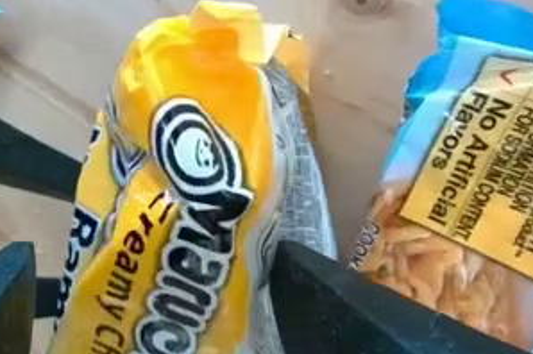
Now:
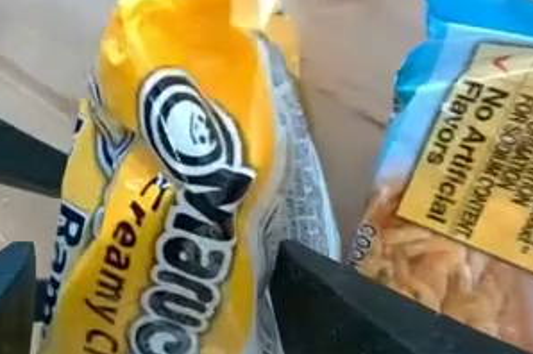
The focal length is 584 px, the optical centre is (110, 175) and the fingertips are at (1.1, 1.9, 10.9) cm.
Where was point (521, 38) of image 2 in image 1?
[526, 53]
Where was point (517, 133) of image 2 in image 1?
[518, 143]
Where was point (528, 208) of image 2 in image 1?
[524, 214]
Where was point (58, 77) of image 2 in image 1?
[86, 89]
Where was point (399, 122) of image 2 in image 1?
[407, 127]
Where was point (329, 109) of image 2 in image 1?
[342, 113]
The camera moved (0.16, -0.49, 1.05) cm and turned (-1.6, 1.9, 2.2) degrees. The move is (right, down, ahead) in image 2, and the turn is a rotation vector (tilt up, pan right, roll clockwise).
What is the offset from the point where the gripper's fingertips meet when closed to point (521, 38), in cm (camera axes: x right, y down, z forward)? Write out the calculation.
In image 1: (526, 53)
Lens distortion: small
Without the rotation = (526, 53) rotated by (1.6, -1.9, -2.2) degrees = (495, 24)
Parallax in x = 495 - 521 = -26 px
Pixels from centre = 495 - 110 = 385 px
Depth = (focal length * move right - pixels from centre * move ahead) / parallax = (584 * 0.16 - 385 * 1.05) / (-26) = (93.44 - 404.25) / (-26) = -310.81 / (-26) = 12.0 cm
Right of the camera ≈ 8.6 cm
Down from the camera ≈ -2.9 cm
Offset = (right, down, depth) - fingertips = (8.6, -2.9, 12.0) - (1.1, 1.9, 10.9) = (7.5, -4.8, 1.1) cm
Between the fingers? no
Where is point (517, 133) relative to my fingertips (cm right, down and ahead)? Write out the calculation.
In image 1: (518, 143)
Lens distortion: small
Without the rotation = (518, 143) rotated by (1.6, -1.9, -2.2) degrees = (489, 113)
Parallax in x = 489 - 517 = -28 px
Pixels from centre = 489 - 110 = 379 px
Depth = (focal length * move right - pixels from centre * move ahead) / parallax = (584 * 0.16 - 379 * 1.05) / (-28) = (93.44 - 397.95) / (-28) = -304.51 / (-28) = 10.9 cm
Right of the camera = (x - centre x) * depth / focal length = (517 - 110) * 10.9 / 584 = 7.6 cm
Down from the camera = (y - centre y) * depth / focal length = (133 - 175) * 10.9 / 584 = -0.8 cm
Offset = (right, down, depth) - fingertips = (7.6, -0.8, 10.9) - (1.1, 1.9, 10.9) = (6.5, -2.7, 0.0) cm
Between the fingers? no
